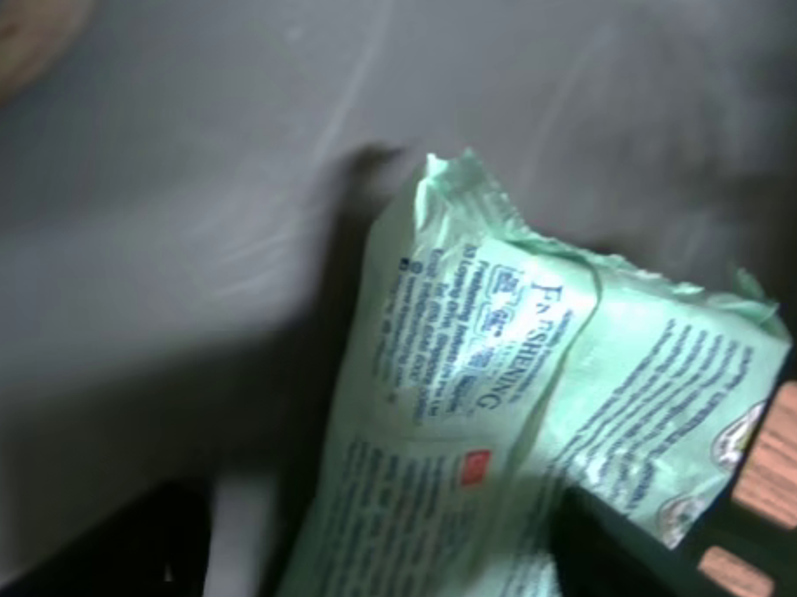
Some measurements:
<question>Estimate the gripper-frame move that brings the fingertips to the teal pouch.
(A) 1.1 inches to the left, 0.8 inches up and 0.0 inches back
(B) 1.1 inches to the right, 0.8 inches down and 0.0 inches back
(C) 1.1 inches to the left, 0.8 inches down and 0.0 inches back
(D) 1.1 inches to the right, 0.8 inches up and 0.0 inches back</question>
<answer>D</answer>
